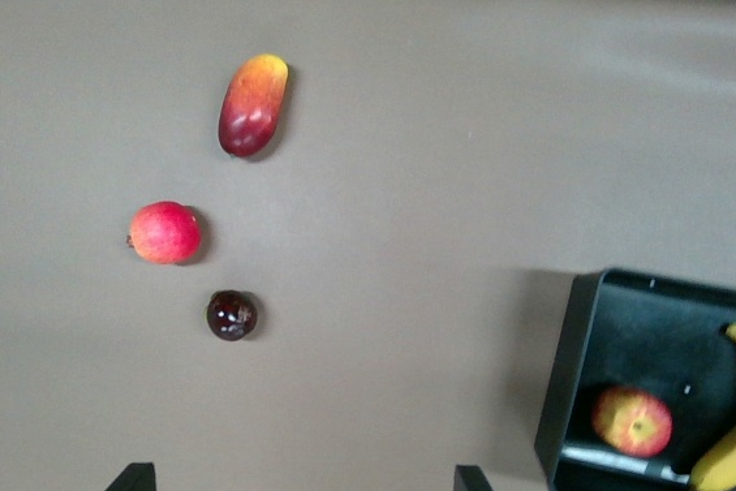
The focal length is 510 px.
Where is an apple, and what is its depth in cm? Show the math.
Pixel: (632, 420)
Edges: (620, 452), (645, 390)
Size in pixels = √((645 - 620)² + (452 - 390)²) = 67 px
Real size ≈ 7.1 cm
Depth = focal length × real size / size in pixels = 510 × 7.1 / 67 = 54.0 cm
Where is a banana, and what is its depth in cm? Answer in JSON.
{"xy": [726, 452], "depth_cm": 54.4}
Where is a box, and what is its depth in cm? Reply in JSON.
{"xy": [573, 371], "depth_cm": 50.9}
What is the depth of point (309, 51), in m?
0.600
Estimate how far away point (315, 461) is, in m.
0.644
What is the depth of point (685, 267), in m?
0.566
